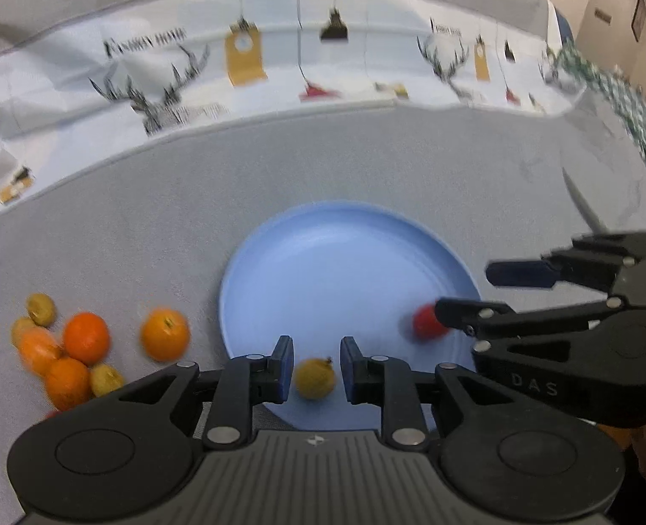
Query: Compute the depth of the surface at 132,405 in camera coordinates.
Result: About 6.3 centimeters
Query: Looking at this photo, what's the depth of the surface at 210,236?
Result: About 26.7 centimeters
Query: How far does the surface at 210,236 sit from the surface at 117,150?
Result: About 21.2 centimeters
